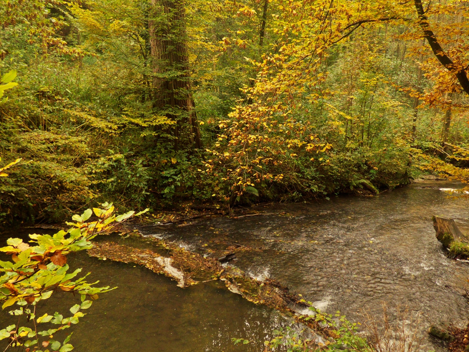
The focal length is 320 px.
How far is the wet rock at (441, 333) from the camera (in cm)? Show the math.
Endpoints: (429, 328), (454, 339)
True size ≈ 37.7 cm
Size in the image = √((454 − 429)² + (339 − 328)²) = 27 px
Depth = focal length × true size / size in the image = 320 × 37.7 / 27 = 446.8 cm
